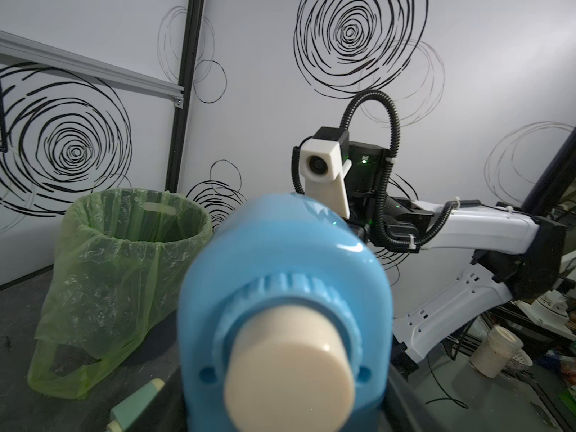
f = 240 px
For the log: distance between point (x=26, y=380) and point (x=534, y=342), in millimeters?
roughly 1650 mm
For this image, is the camera closer to point (x=201, y=48) or not, when compared with point (x=26, y=380)? Reply YES or NO.
NO
Distance of point (x=539, y=334) relative to point (x=62, y=293), in millimeters?
roughly 1577 mm
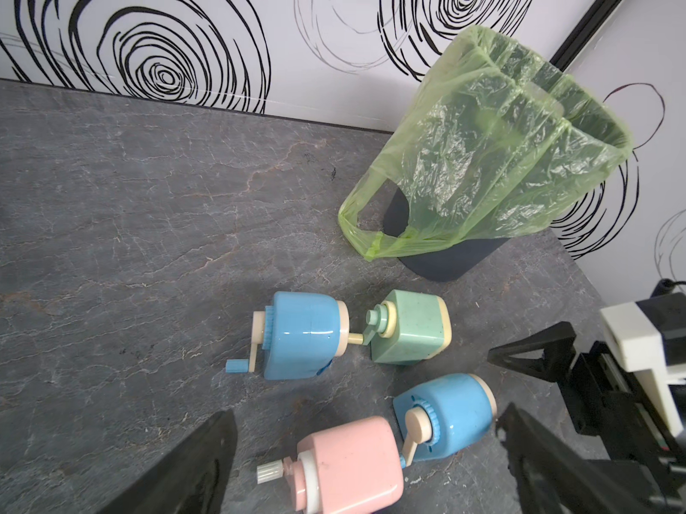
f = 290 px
For the log: distance between point (x=579, y=159) and point (x=310, y=269), in millimeters?
roughly 293 mm
For this image, is the camera closer to point (x=327, y=61) or not, when compared with point (x=579, y=159)? Reply YES or NO.
NO
Distance of point (x=297, y=395) relative to point (x=532, y=130), in millimeters?
roughly 307 mm
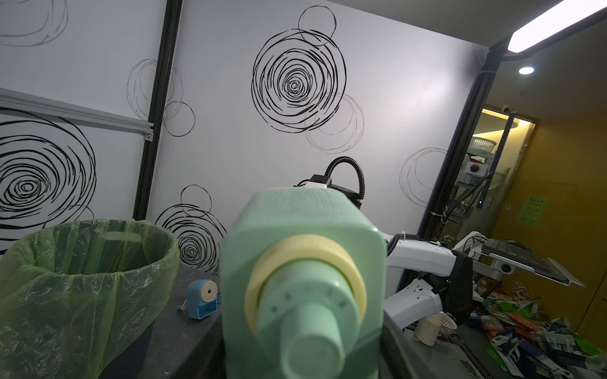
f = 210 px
For the log: distance between point (x=143, y=230) and point (x=441, y=326), in millimeters?
roughly 926 mm
For this image, is the camera closer to point (x=441, y=326) or not, when compared with point (x=108, y=332)? Reply YES or NO.
NO
Distance of point (x=108, y=332) relative to point (x=190, y=247), in millimeters?
roughly 555 mm
